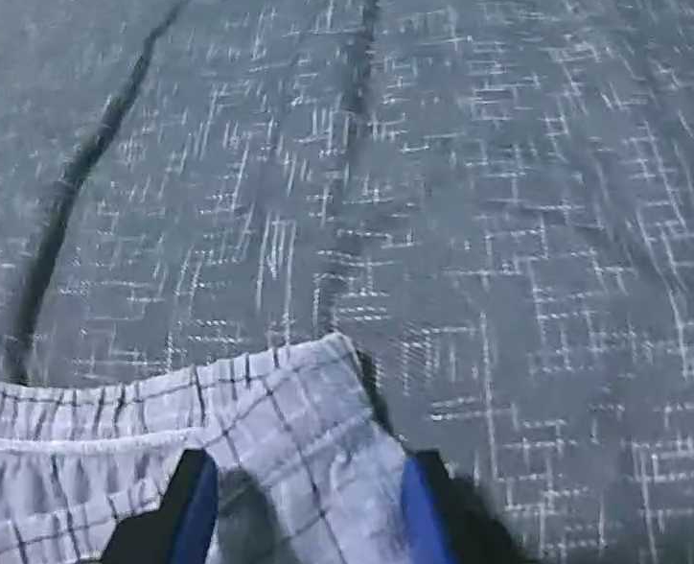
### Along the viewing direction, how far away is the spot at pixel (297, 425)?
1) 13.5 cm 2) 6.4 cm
1

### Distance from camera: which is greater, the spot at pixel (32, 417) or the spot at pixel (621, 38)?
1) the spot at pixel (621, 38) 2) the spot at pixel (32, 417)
1

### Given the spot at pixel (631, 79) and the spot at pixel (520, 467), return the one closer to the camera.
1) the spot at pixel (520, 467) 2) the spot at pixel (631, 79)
1

